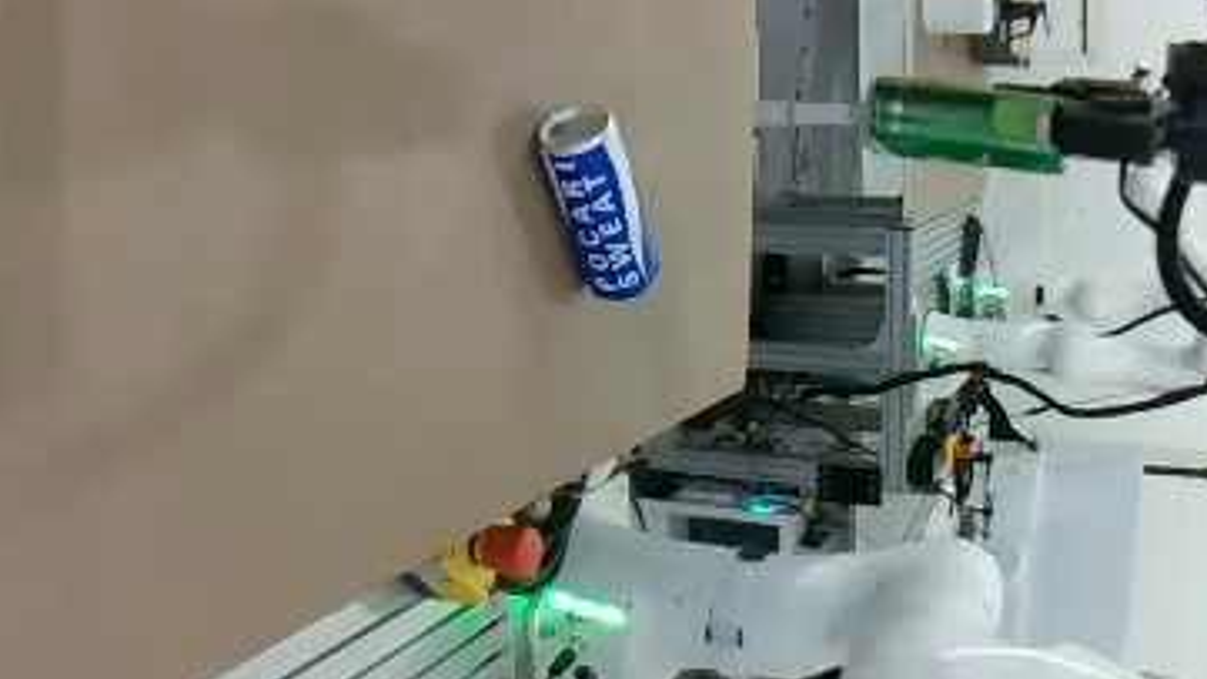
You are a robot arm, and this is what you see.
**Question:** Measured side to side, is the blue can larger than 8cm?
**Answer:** no

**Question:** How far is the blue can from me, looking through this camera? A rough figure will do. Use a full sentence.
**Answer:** The range from the camera to the blue can is 77cm.

